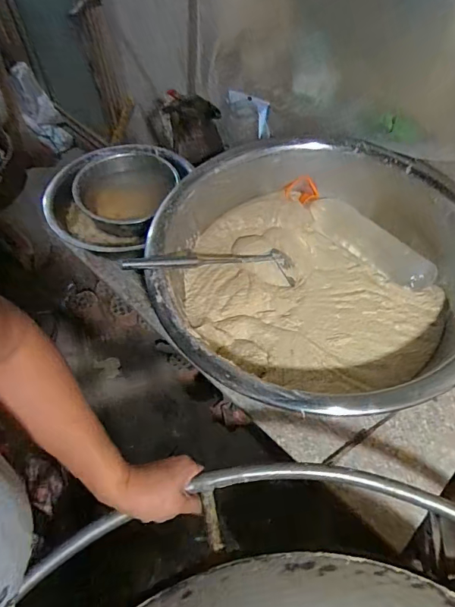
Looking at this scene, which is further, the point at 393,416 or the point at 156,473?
the point at 393,416

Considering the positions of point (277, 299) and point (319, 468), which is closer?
point (319, 468)

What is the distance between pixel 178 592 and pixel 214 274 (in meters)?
0.530

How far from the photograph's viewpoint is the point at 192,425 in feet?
4.654

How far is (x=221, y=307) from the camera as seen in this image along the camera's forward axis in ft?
2.589

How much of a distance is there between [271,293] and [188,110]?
0.464m

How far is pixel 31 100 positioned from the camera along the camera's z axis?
2071mm

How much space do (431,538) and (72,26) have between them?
1868 millimetres

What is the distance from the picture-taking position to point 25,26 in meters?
1.743

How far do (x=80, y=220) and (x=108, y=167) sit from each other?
143 millimetres

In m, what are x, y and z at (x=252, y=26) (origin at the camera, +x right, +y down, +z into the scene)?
(0.061, -0.651, 1.020)

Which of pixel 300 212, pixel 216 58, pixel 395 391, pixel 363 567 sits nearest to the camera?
pixel 363 567

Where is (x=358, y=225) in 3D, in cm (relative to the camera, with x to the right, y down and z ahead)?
(27.3, -16.2, 88.0)

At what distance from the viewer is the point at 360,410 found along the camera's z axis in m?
0.563

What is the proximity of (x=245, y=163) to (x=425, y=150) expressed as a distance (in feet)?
1.175

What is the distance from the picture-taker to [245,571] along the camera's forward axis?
430 millimetres

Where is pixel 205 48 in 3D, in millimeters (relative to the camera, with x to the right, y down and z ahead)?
(-53, -623, 1067)

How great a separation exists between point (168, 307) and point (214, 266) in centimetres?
18.6

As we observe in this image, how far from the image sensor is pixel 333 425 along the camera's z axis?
0.721 m

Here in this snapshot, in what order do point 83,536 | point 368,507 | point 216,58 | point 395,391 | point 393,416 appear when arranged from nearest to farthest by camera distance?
1. point 83,536
2. point 395,391
3. point 368,507
4. point 393,416
5. point 216,58

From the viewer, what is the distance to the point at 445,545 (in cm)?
89.7

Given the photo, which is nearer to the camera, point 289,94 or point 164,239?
point 164,239

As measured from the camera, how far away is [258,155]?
0.908 meters
